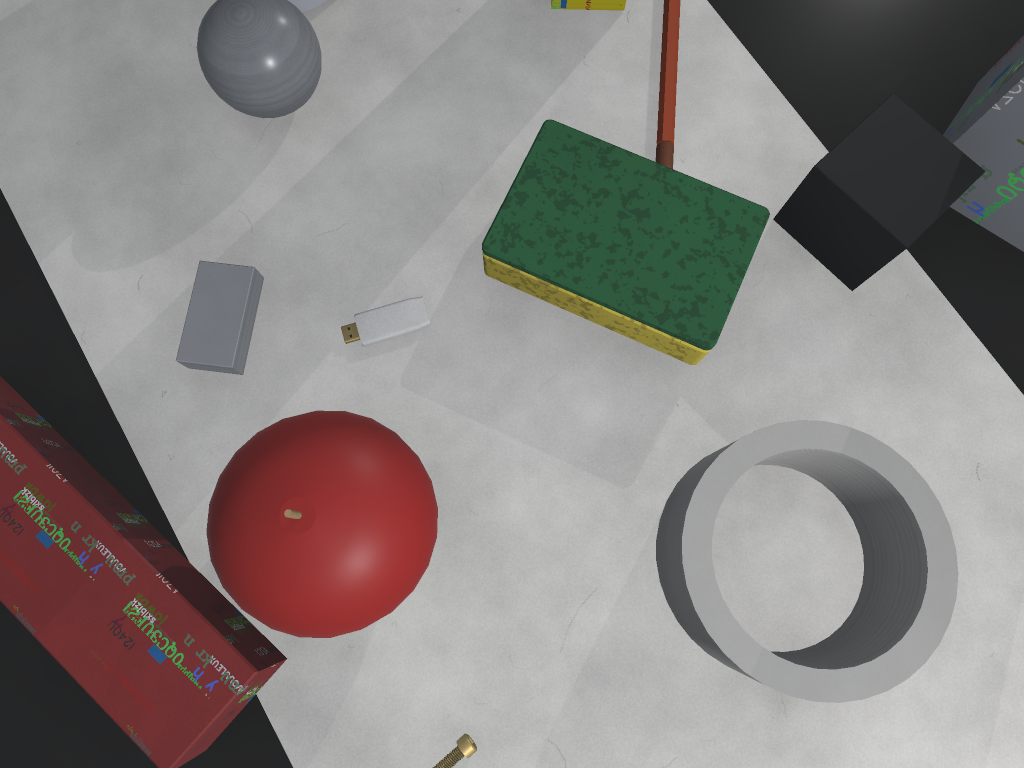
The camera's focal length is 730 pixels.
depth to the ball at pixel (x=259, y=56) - 0.307 m
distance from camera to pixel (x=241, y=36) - 0.304 m
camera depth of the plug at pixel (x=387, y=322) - 0.323 m
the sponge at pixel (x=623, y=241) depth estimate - 0.305 m
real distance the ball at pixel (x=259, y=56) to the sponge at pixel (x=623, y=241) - 0.171 m
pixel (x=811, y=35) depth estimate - 0.365 m
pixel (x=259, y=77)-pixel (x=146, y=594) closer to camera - pixel (x=146, y=594)
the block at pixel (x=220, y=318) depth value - 0.315 m
